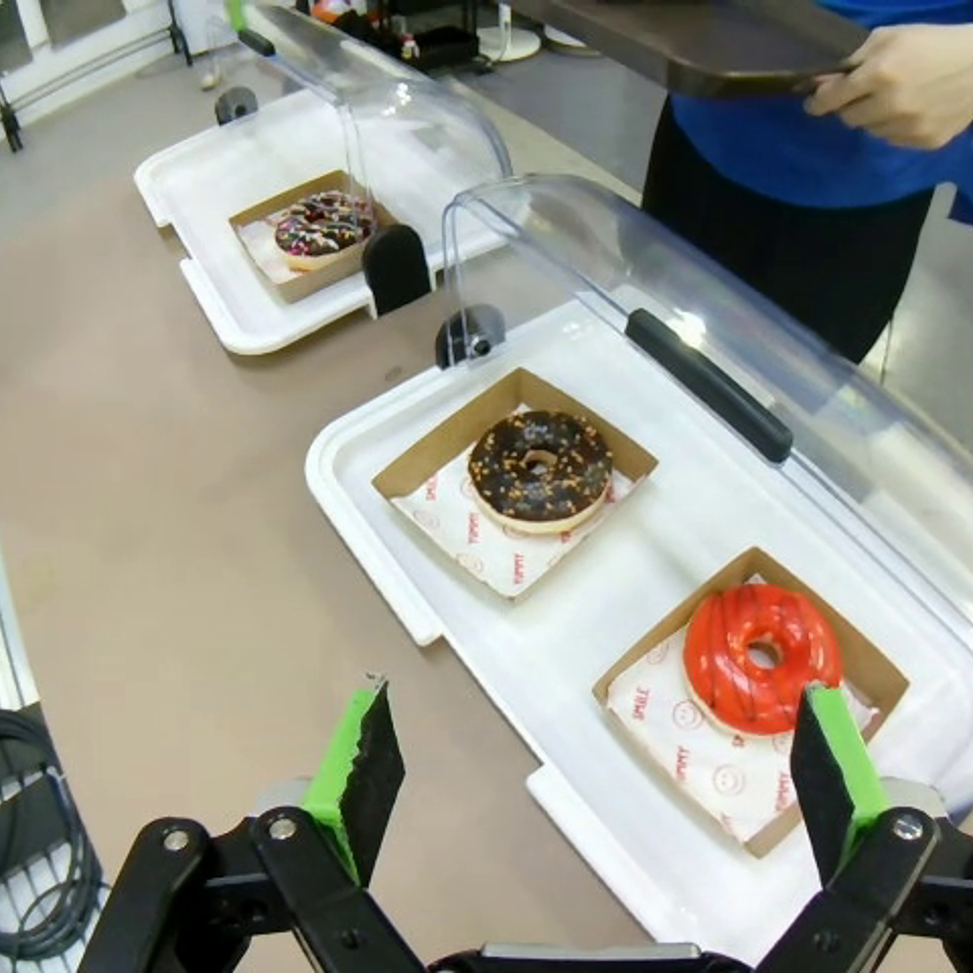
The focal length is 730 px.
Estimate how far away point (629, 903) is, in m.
0.339
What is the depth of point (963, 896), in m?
0.082
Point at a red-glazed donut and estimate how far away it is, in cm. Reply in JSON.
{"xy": [753, 698], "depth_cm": 38.6}
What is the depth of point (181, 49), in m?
2.551
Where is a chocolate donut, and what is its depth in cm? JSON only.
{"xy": [542, 467], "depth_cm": 47.8}
